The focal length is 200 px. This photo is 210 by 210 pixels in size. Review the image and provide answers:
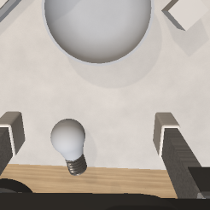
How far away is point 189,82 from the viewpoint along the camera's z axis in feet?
0.843

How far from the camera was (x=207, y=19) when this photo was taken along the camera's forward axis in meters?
0.222

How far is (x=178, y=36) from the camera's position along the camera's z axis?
231 mm

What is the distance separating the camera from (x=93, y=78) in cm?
25.7

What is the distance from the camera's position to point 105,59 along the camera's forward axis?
22.2cm
